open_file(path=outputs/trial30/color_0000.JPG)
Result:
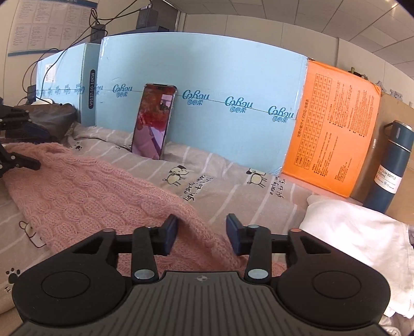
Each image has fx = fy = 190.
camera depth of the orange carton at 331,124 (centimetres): 35.0
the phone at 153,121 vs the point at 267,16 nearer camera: phone at 153,121
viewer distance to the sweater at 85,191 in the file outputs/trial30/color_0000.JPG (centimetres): 18.0
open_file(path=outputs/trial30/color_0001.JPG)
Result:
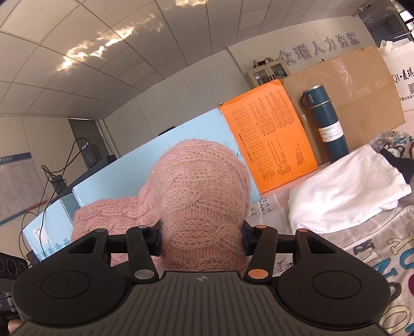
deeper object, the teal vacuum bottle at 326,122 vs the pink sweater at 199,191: teal vacuum bottle
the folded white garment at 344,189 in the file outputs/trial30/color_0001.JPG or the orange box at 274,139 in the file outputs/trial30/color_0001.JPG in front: folded white garment
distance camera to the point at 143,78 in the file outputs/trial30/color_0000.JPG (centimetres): 36.7
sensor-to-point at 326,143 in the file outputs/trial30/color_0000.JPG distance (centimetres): 36.7
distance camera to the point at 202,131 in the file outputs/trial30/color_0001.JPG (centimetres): 47.9
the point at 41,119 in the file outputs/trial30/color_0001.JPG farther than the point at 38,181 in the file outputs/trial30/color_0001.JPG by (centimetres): 33.9
